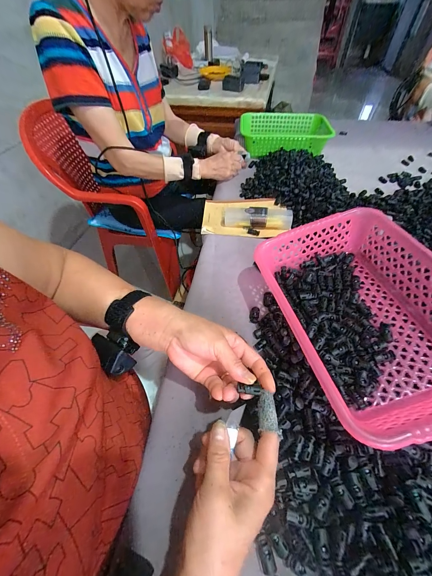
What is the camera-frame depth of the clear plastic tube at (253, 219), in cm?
56.2
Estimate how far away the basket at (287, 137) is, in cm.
82.5
